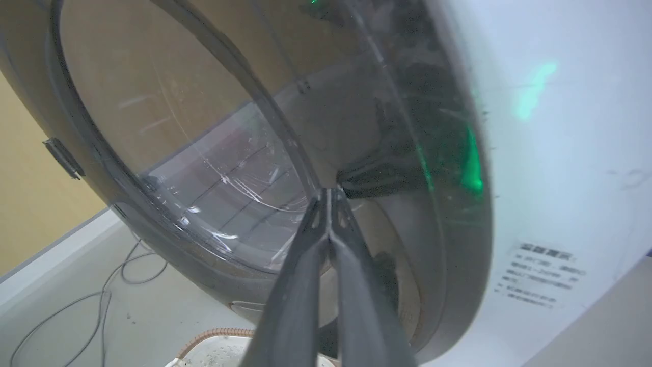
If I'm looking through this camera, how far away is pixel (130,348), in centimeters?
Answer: around 55.8 cm
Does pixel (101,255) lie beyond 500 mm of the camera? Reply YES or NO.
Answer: YES
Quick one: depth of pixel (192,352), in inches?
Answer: around 16.0 in
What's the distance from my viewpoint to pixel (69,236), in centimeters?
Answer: around 81.7 cm
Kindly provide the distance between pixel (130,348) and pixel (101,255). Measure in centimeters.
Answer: around 41.0 cm
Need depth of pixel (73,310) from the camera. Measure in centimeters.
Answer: around 65.1 cm
